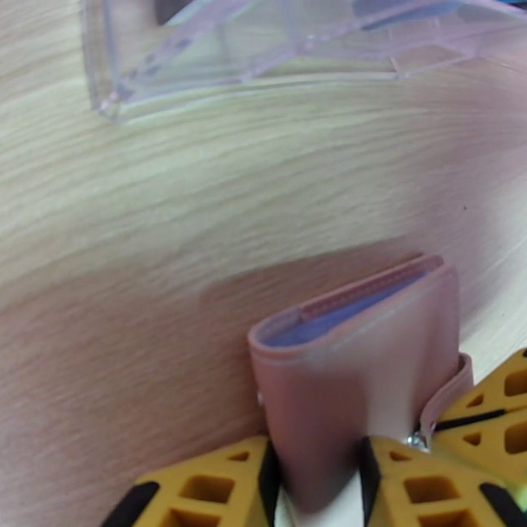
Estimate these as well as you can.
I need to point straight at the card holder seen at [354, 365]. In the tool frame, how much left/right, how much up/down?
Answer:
right 0.7 centimetres, up 2.7 centimetres
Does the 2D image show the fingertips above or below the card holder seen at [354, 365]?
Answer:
below
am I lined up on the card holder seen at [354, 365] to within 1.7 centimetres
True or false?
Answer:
false
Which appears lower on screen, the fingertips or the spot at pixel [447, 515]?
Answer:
the spot at pixel [447, 515]
